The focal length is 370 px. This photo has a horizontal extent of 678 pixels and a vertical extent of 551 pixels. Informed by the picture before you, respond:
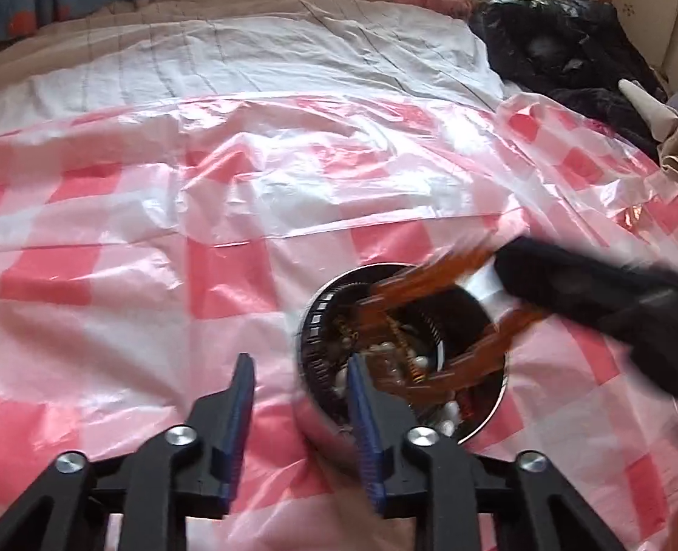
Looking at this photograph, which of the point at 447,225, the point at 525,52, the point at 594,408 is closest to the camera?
the point at 594,408

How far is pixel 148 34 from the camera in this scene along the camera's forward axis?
1.552ft

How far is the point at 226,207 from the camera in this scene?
0.249 metres

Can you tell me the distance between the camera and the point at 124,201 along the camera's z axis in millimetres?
223

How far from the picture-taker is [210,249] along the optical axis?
0.733ft

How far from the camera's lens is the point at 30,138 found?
0.236m

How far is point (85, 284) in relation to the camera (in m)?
0.165

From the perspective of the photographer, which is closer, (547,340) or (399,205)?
(547,340)

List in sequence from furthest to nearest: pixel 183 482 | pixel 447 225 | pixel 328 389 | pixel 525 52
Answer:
pixel 525 52
pixel 447 225
pixel 328 389
pixel 183 482

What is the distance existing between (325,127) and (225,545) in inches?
13.33

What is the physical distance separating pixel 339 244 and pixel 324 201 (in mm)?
42

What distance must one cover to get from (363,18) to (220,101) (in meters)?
0.558

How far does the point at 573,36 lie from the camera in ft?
1.683

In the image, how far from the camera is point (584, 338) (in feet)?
0.685

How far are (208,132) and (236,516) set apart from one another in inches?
11.43

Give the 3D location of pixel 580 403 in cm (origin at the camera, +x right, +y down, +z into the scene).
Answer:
(14.7, 7.6, 18.2)

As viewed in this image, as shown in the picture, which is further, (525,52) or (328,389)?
(525,52)

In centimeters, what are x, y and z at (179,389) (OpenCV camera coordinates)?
(-7.7, 5.6, 16.5)

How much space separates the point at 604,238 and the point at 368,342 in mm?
283

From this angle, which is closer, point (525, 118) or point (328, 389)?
point (328, 389)

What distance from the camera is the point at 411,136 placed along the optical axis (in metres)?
0.368

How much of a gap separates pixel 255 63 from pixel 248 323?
17.73 inches

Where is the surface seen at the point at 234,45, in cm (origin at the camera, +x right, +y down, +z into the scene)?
(-15.6, -36.6, 49.8)
